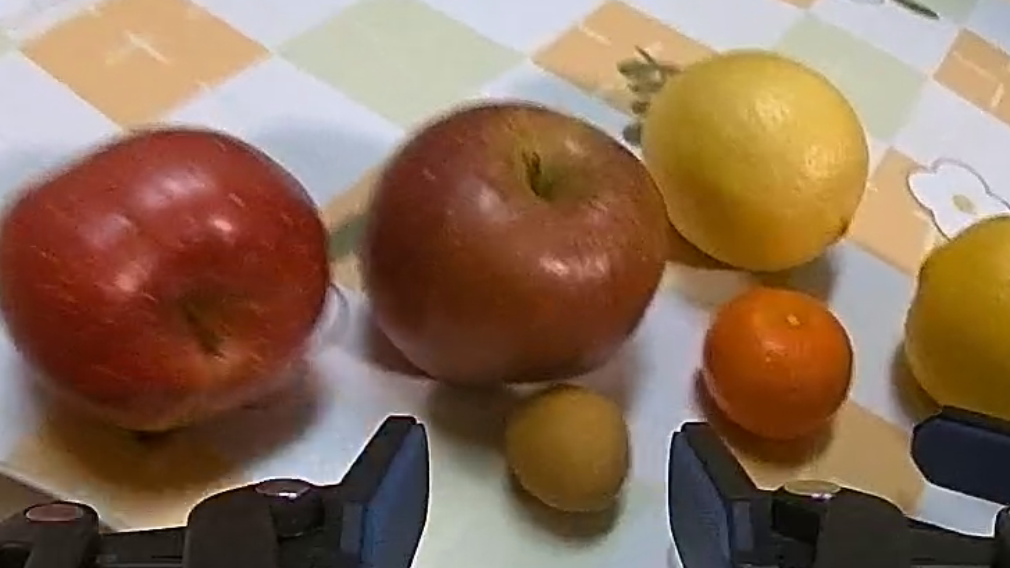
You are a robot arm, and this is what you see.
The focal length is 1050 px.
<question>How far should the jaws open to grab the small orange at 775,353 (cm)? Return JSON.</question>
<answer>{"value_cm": 3.6}</answer>
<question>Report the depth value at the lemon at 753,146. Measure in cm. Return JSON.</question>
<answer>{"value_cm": 25.3}</answer>
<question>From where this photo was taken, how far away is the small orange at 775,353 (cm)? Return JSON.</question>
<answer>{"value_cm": 23.3}</answer>
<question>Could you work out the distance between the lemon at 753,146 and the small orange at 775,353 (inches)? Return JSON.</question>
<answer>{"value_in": 2.1}</answer>
